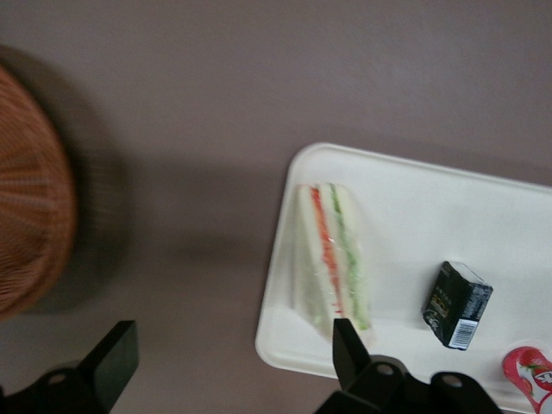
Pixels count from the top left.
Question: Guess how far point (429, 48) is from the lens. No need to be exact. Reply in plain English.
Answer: Point (429, 48) appears at a camera distance of 31 cm.

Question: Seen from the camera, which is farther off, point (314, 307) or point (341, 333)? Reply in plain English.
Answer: As for point (314, 307) and point (341, 333), the farther away is point (314, 307).

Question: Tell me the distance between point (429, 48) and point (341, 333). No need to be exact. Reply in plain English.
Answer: Taking depth into account, point (429, 48) and point (341, 333) are 29 cm apart.

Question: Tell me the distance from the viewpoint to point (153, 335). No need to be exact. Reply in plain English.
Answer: Along the camera's viewing axis, point (153, 335) is 41 cm out.

